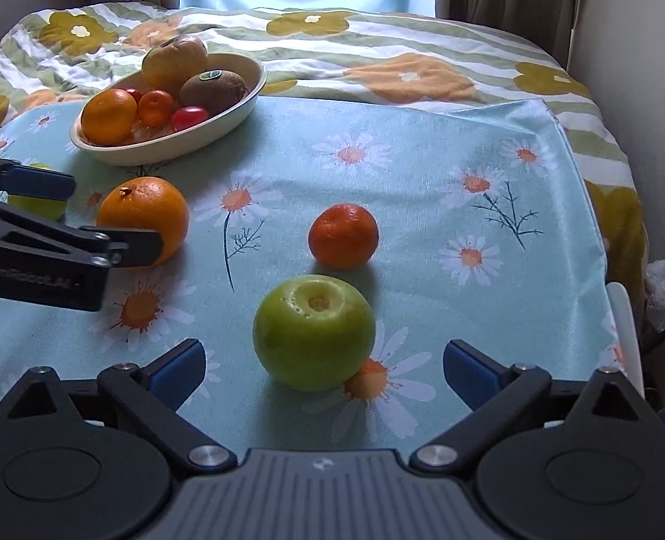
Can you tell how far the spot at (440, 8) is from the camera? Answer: 118.8 cm from the camera.
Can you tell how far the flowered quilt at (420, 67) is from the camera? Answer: 77.9 cm from the camera.
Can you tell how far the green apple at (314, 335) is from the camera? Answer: 14.7 cm from the camera.
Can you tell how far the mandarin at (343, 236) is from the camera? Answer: 20.3 cm from the camera.
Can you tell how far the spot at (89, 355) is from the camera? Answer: 18.8 cm from the camera.
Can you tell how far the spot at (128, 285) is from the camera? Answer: 21.9 cm from the camera.
